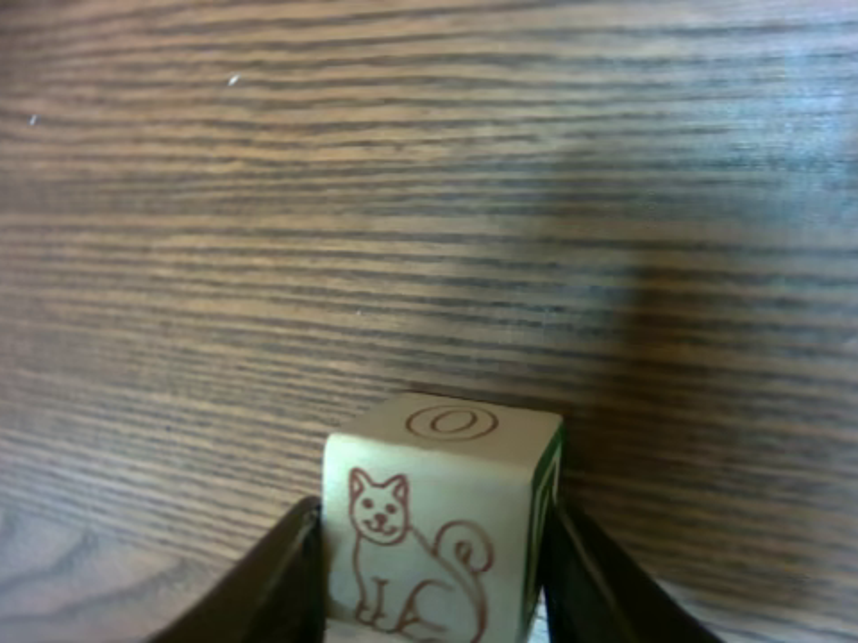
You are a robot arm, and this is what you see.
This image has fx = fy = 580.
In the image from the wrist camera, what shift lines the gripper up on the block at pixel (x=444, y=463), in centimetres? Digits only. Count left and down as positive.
-0.1, -2.1

